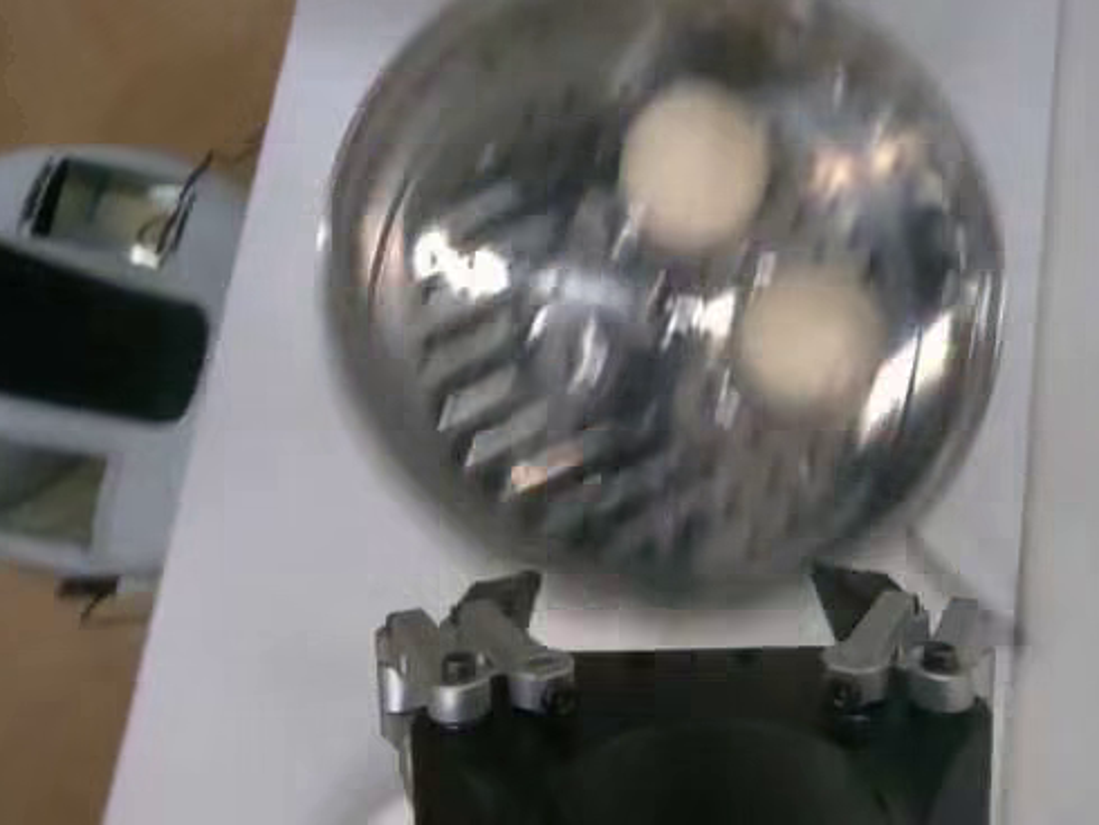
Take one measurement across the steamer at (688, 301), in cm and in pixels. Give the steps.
Actual size ≈ 28.8 cm
Edges: (326, 301), (999, 301)
Apparent size = 999 − 326 = 673 px
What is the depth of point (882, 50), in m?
0.337
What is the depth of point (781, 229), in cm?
39.9
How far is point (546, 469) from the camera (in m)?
0.368
